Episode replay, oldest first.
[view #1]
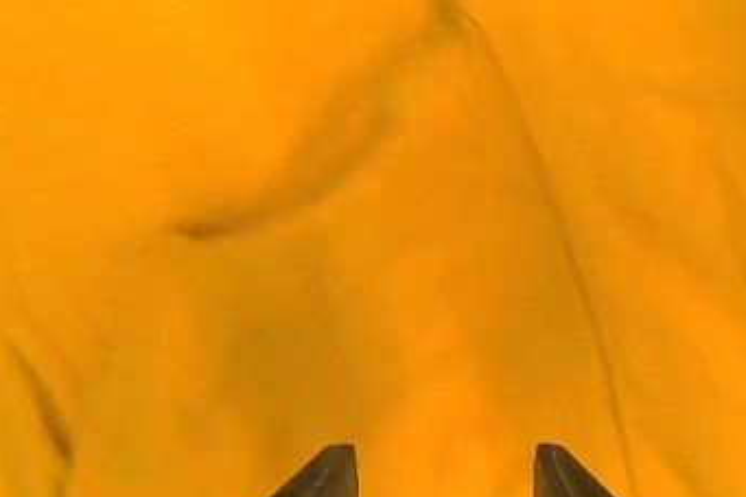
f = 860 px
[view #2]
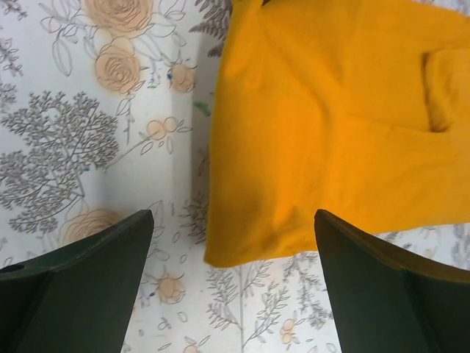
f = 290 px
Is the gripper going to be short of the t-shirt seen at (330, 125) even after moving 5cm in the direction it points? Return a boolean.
true

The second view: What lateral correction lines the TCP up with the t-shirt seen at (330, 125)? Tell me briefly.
7.4cm right, roughly.

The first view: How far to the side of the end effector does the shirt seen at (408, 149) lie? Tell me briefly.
Estimate: 0.9cm left.

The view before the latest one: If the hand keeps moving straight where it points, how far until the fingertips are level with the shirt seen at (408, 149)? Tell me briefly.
Looks like 8.7cm.

